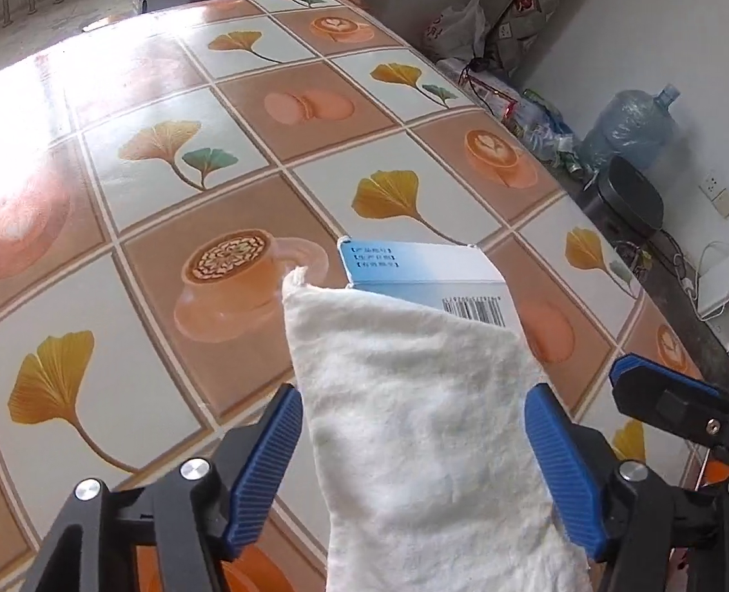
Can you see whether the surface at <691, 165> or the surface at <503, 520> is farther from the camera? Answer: the surface at <691, 165>
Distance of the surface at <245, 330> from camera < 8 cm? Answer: no
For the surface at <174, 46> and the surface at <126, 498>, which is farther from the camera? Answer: the surface at <174, 46>
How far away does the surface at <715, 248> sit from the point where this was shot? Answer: ~109.8 cm
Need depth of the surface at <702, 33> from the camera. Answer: ~74.3 cm
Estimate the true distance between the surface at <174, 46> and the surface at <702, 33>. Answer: ~155.1 cm
